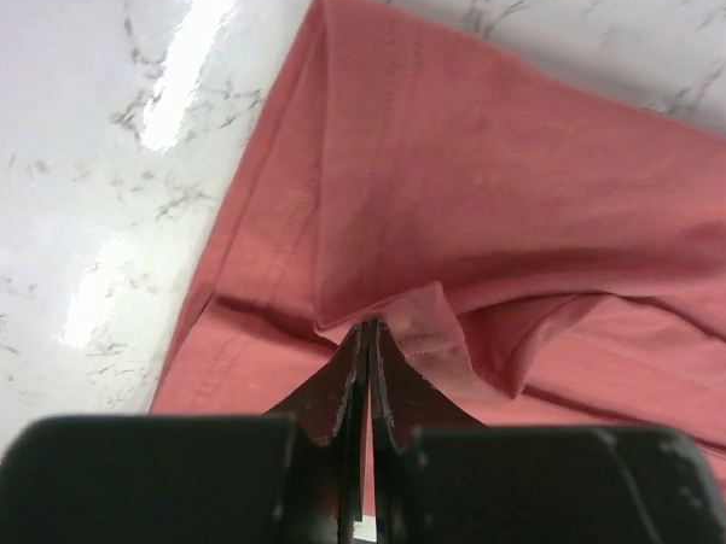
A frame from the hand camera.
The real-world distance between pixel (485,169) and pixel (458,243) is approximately 2.7 cm.
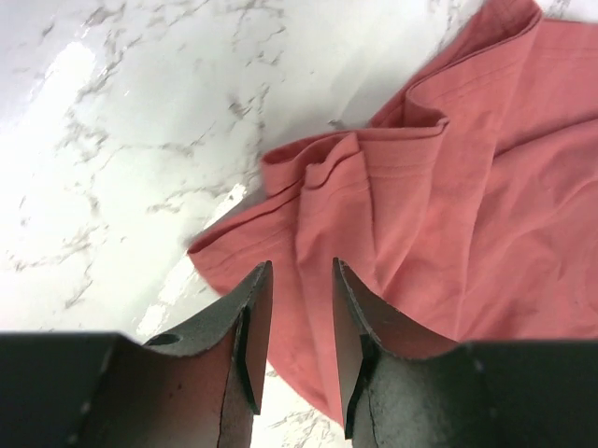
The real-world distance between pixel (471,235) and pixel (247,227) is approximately 16.5 cm.
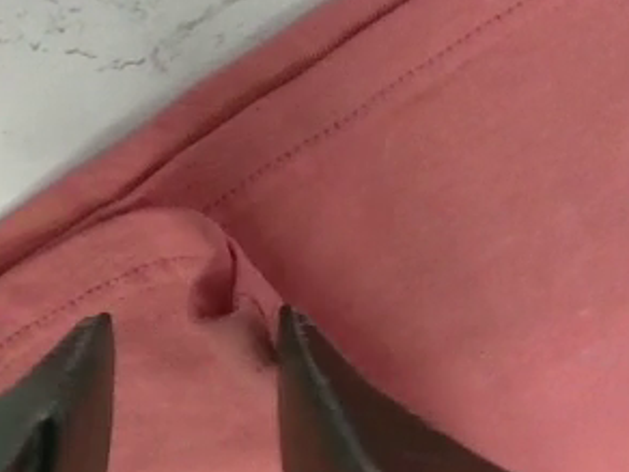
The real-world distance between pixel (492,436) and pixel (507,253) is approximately 6.4 cm.
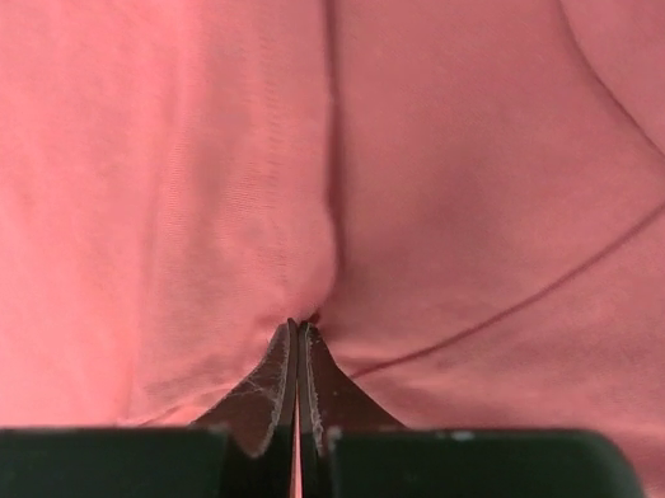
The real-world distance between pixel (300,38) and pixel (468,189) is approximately 6.1 cm.
